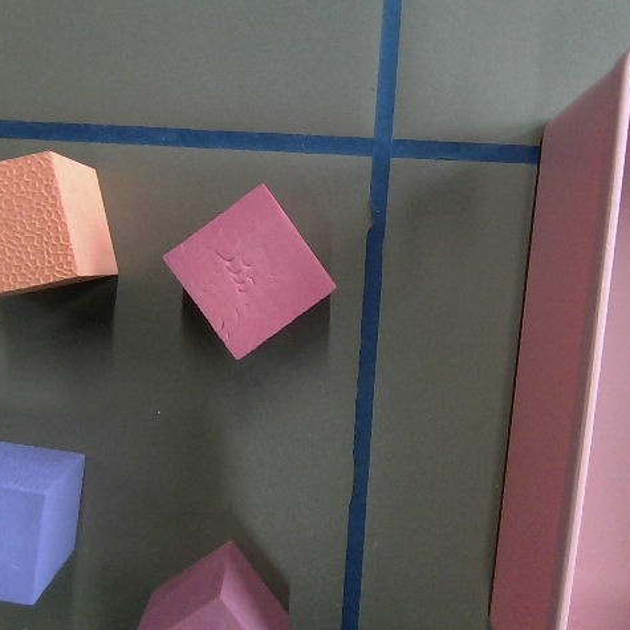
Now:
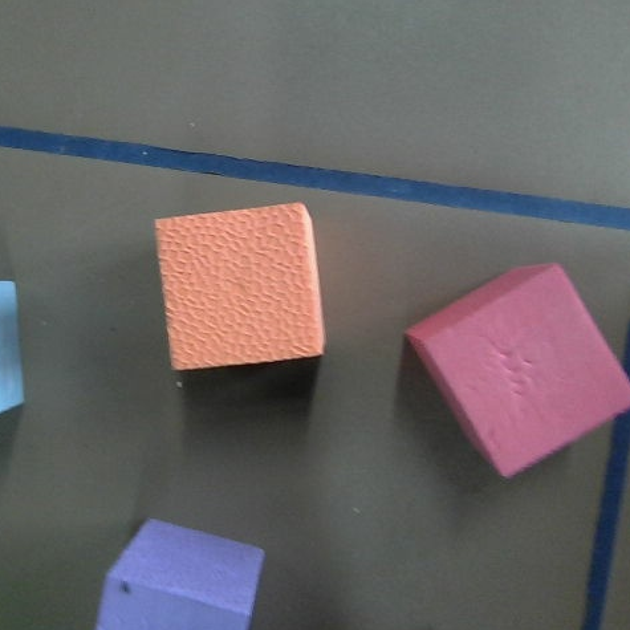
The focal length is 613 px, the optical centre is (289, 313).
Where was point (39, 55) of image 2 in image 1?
out of view
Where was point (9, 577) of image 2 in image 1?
out of view
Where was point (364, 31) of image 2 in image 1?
out of view
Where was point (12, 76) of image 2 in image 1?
out of view
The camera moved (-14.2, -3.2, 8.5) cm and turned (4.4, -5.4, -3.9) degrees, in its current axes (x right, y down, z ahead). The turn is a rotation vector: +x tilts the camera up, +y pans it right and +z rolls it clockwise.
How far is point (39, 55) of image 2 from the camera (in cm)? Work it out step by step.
Match in image 1: out of view, so can't triangulate
Estimated depth ~ 29.3 cm
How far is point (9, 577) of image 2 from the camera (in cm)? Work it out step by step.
Match in image 1: out of view, so can't triangulate
Estimated depth ~ 29.7 cm
